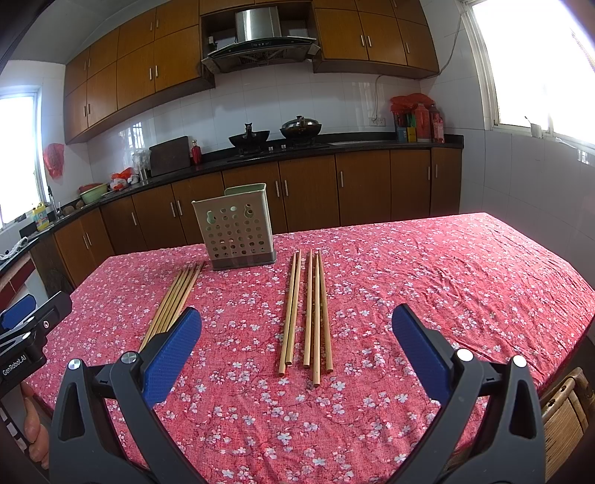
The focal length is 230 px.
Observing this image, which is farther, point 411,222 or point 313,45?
point 313,45

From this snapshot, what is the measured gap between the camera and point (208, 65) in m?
1.305

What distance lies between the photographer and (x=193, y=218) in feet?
5.002

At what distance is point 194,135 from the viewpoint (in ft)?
5.854

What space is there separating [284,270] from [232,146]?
1.801 meters

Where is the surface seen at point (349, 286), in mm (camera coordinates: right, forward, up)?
(81, 348, -69)

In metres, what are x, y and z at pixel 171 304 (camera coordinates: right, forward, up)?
(-0.212, 0.339, -0.105)

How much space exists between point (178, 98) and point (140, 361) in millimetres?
2321

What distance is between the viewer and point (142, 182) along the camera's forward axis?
159.0 centimetres

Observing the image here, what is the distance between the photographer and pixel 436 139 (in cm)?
155.2

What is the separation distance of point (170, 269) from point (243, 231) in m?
0.213

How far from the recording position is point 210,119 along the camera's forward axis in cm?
174.7

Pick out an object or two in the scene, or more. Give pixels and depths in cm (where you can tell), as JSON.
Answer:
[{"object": "wicker chair", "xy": [565, 406]}, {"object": "pale green perforated utensil holder", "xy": [233, 227], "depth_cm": 40.2}]

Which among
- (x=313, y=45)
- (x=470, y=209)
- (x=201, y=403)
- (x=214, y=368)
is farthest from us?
(x=470, y=209)

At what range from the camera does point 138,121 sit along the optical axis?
1.638 m

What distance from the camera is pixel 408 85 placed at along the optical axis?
1.734 meters

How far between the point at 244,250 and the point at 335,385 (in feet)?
0.970

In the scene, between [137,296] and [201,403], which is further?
[137,296]
